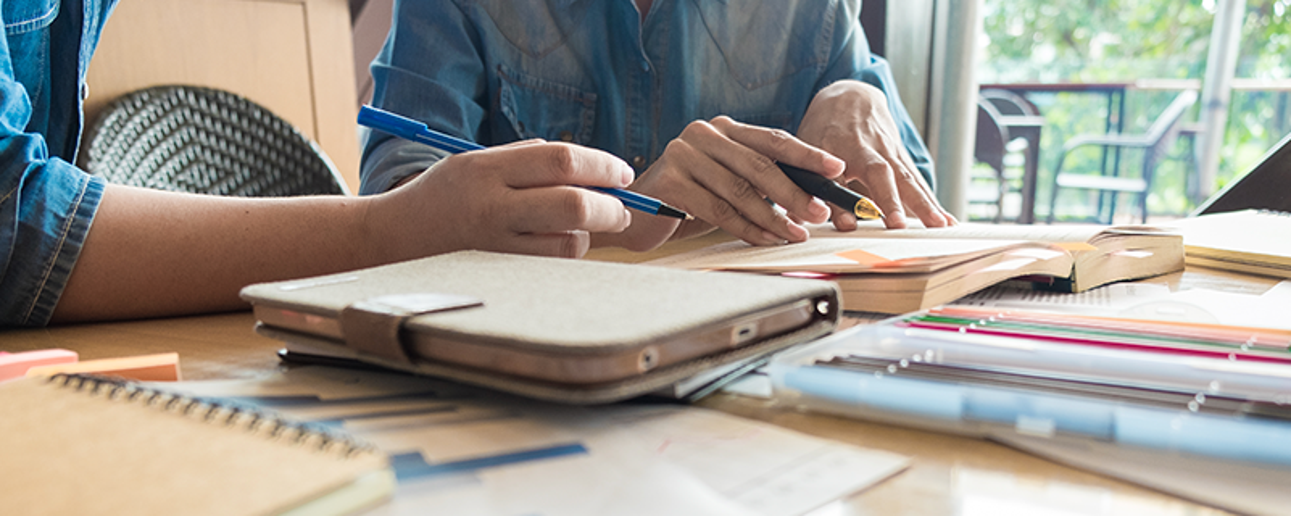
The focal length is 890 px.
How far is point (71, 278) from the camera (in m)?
0.57
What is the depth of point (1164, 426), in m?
0.30
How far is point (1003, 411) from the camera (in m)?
0.32
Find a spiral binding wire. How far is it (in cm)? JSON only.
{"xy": [213, 413], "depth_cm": 30.6}
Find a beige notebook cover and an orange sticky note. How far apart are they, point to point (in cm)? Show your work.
Beige notebook cover: at (547, 320), depth ≈ 33.7 cm
Orange sticky note: at (121, 368), depth ≈ 38.5 cm
Offset in the image plane ≈ 19.0 cm
Depth offset = 38.5 - 33.7 = 4.8 cm
Total distance = √(offset in the image plane² + depth offset²) = √(19.0² + 4.8²) = 19.6 cm
